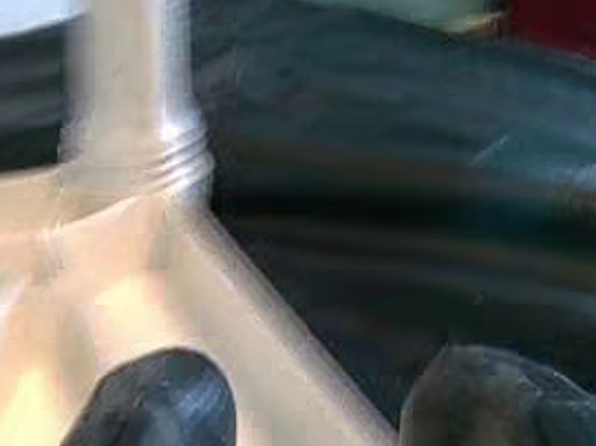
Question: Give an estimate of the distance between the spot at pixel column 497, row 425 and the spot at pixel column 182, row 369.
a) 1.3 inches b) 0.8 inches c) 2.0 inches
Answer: a)

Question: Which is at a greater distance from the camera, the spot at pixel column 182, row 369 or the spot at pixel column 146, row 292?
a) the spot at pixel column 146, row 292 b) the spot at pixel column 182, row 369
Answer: a)

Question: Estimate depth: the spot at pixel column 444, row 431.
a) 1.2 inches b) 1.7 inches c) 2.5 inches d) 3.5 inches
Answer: d)

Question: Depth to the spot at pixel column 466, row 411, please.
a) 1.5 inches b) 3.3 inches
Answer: b)

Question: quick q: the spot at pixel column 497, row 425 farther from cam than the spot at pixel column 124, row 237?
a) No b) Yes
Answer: a)

